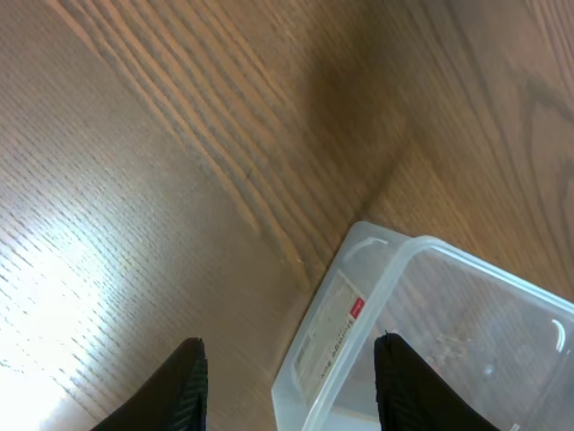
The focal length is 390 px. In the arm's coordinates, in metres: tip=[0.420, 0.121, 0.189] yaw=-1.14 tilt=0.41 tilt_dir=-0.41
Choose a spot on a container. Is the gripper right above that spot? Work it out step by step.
Container: at (548, 369)
Where the gripper would land: (223, 214)
Offset right in the picture ≈ 0.329 m
Offset up in the picture ≈ -0.180 m
Picture right, in the arm's axes = (cos(yaw), sin(yaw)) = (cos(-1.14), sin(-1.14)) = (0.418, -0.909)
Picture up, in the arm's axes = (-sin(yaw), cos(yaw)) = (0.909, 0.418)
Move = offset right · picture right + offset up · picture up = 0.329 · (0.418, -0.909) + (-0.180) · (0.909, 0.418) = (-0.026, -0.374) m
Target = tip + move = (0.420, 0.121) + (-0.026, -0.374) = (0.394, -0.253) m
Distance to move = √((-0.026)² + (-0.374)²) = 0.375 m
Lined up (within 0.02 m)? 0.375 ≥ 0.02, so no
